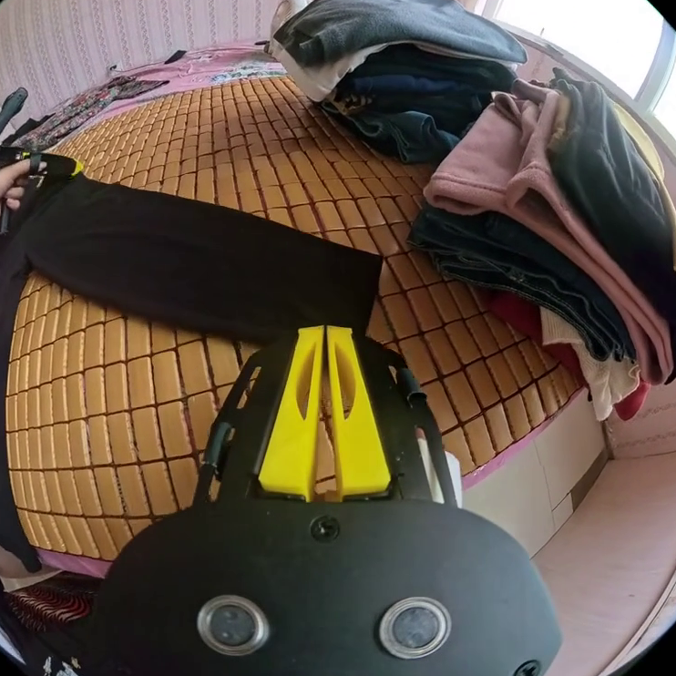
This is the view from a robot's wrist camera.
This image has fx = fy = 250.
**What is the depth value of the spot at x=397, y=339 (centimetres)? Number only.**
20.1

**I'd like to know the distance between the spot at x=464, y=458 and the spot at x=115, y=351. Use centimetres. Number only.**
29.6

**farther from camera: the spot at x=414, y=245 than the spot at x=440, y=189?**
Yes.

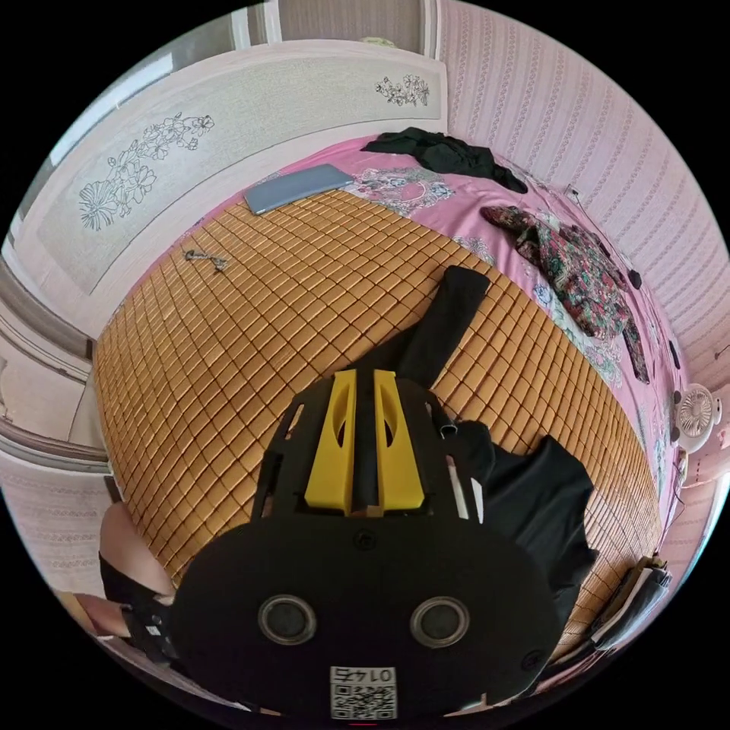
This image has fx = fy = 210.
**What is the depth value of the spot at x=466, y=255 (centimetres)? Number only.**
35.3

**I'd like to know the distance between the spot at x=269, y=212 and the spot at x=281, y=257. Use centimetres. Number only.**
20.0

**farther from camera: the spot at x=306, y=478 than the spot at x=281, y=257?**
No.

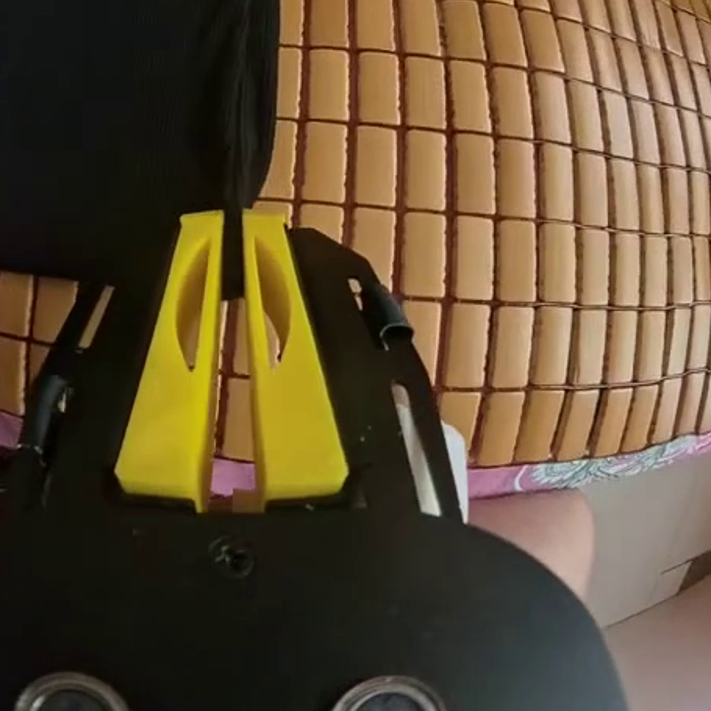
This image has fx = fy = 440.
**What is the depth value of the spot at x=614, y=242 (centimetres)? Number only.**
21.8

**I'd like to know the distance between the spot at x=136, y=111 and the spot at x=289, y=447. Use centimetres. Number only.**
17.0

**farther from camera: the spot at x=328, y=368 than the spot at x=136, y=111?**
No.

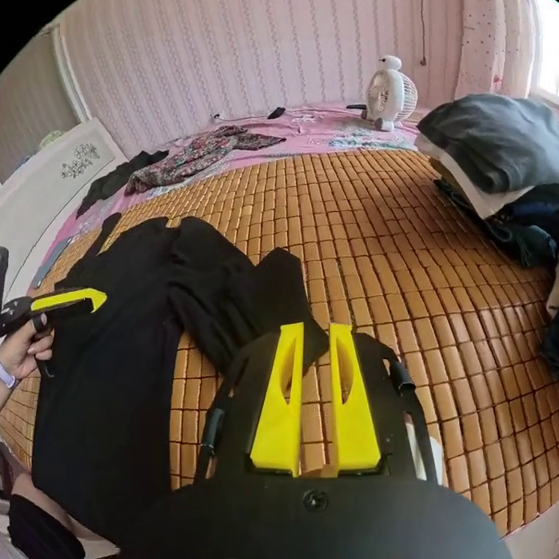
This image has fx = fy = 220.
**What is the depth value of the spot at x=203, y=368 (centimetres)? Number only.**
25.9

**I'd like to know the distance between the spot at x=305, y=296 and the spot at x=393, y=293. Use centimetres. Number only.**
11.4

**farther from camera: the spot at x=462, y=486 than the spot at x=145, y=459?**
No.

